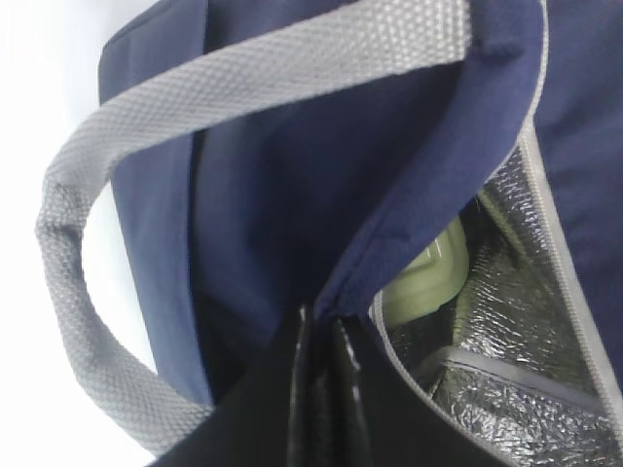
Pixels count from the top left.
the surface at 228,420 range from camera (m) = 0.07
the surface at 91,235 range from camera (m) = 0.26
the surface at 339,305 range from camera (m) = 0.11
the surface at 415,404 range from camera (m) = 0.08
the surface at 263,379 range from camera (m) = 0.08
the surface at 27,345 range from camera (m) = 0.25
